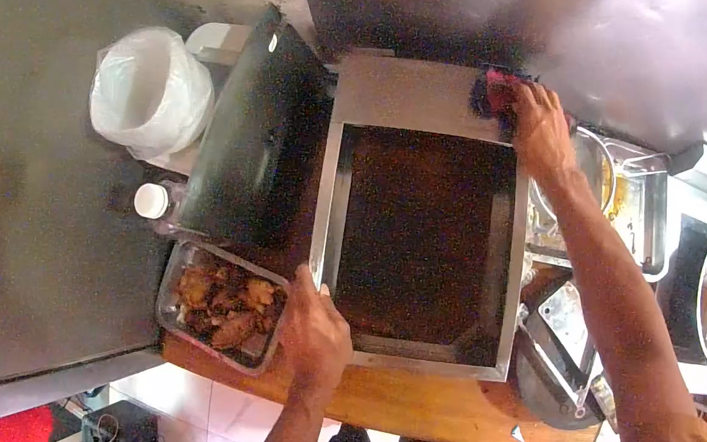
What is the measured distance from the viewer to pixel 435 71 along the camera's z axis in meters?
0.52

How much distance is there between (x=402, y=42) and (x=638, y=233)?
0.56 meters

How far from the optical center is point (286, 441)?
37.2 centimetres

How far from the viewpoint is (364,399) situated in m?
0.63

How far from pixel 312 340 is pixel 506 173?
17.30 inches

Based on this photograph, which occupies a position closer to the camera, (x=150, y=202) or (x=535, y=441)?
(x=150, y=202)

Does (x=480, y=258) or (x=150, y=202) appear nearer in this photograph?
(x=150, y=202)

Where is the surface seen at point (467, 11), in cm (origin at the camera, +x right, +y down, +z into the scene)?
(18.1, -34.4, 52.3)

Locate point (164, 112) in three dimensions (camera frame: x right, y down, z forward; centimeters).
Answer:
(-21.1, -12.5, 37.3)

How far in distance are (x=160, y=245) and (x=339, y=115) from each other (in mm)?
388

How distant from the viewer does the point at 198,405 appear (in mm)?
1341

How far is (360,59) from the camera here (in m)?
0.52

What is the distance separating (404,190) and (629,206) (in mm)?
455

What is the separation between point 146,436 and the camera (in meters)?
1.20

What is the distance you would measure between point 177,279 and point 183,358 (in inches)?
6.06

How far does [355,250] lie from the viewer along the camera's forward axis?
0.65 m

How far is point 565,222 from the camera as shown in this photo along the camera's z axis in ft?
1.25

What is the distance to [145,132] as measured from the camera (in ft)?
1.22

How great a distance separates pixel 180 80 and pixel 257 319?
421 millimetres

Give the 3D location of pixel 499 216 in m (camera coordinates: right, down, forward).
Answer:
(0.254, -0.009, 0.623)
